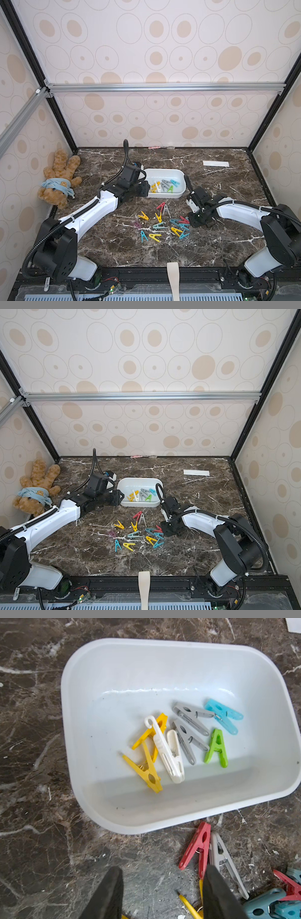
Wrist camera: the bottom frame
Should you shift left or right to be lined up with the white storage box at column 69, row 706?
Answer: left
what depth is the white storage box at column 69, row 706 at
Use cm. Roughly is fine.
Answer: 16 centimeters
